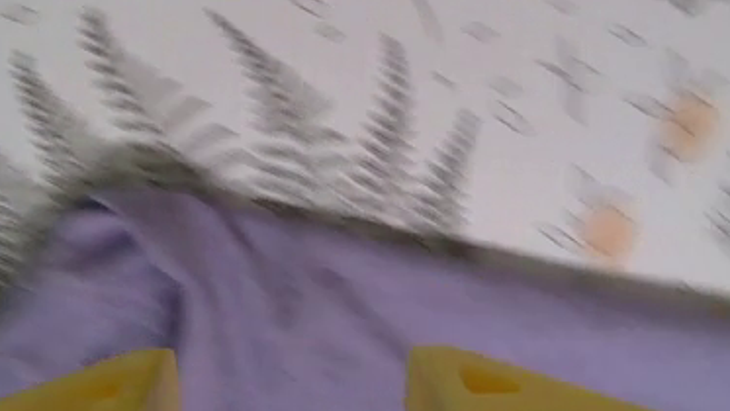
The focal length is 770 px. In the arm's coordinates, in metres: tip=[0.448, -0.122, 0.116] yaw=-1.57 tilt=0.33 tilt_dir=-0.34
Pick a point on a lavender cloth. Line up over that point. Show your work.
Lavender cloth: at (292, 319)
Going straight down, the gripper lands at: (245, 182)
Error right in the picture ≈ 0.012 m
Error up in the picture ≈ -0.037 m
Picture right, in the arm's axes = (cos(yaw), sin(yaw)) = (cos(-1.57), sin(-1.57)) = (0.001, -1.000)
Picture up, in the arm's axes = (-sin(yaw), cos(yaw)) = (1.000, 0.001)
Move = error right * picture right + error up * picture up = 0.012 * (0.001, -1.000) + (-0.037) * (1.000, 0.001) = (-0.037, -0.012) m
Goal = tip + move = (0.448, -0.122) + (-0.037, -0.012) = (0.411, -0.134) m
Length of the move = sqrt((-0.037)^2 + (-0.012)^2) = 0.039 m
Lined up before moving (within 0.02 m)? 0.039 >= 0.02, so no
